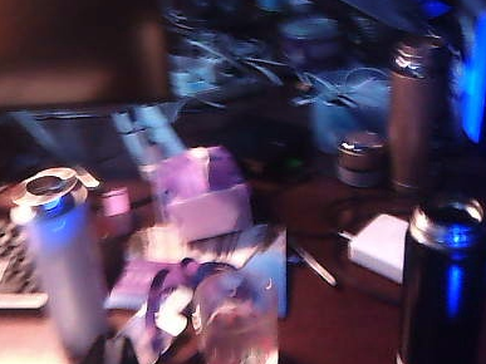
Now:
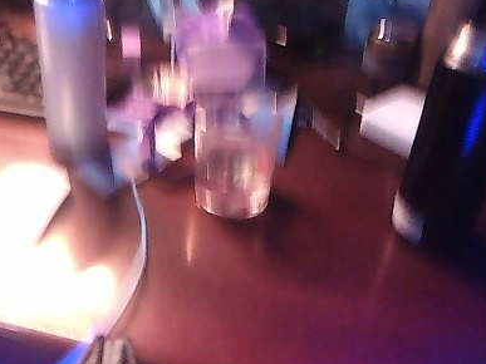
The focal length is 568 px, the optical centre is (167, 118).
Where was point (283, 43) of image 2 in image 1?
[260, 170]
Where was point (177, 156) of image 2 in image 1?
[181, 326]
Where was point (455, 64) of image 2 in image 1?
[422, 238]
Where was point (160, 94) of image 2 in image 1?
[153, 250]
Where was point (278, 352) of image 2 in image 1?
out of view
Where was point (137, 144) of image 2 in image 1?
[140, 321]
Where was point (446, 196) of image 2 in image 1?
[443, 352]
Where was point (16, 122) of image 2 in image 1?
[20, 313]
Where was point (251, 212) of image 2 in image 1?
out of view
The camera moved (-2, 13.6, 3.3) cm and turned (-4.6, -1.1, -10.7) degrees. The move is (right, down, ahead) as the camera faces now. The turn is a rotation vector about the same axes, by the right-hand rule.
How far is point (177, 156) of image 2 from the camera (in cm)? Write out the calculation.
Match in image 1: (181, 326)
Lens distortion: small
Without the rotation = (181, 326) rotated by (4.6, 1.1, 10.7) degrees = (158, 276)
Shift in y = 276 - 156 = 120 px
Pixels from centre = 276 - 118 = 158 px
Depth = (focal length * move down - pixels from centre * move ahead) / shift = (568 * 13.6 - 158 * 3.3) / 120 = (7724.8 - 521.4) / 120 = 7203.4 / 120 = 60.0 cm
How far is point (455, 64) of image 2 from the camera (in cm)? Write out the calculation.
Match in image 1: (422, 238)
Lens distortion: small
Without the rotation = (422, 238) rotated by (4.6, 1.1, 10.7) degrees = (408, 238)
Shift in y = 238 - 64 = 174 px
Pixels from centre = 238 - 118 = 120 px
Depth = (focal length * move down - pixels from centre * move ahead) / shift = (568 * 13.6 - 120 * 3.3) / 174 = (7724.8 - 396) / 174 = 7328.8 / 174 = 42.1 cm
